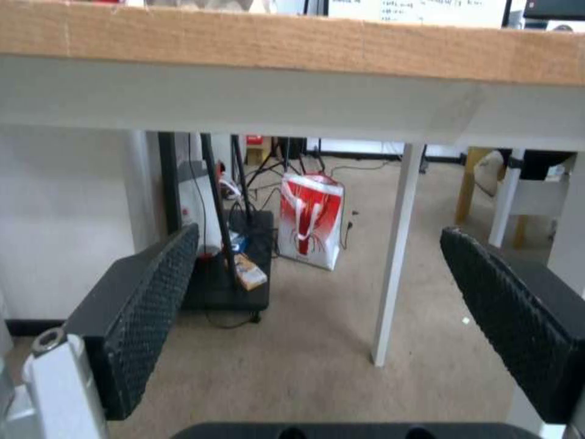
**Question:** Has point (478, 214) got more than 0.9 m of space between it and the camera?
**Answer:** yes

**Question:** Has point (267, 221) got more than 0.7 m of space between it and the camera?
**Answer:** yes

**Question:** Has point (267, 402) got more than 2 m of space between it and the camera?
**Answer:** no

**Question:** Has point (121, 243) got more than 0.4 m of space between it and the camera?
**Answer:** yes

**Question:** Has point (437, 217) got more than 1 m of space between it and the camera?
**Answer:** yes

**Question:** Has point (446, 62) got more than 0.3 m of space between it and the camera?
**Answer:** no

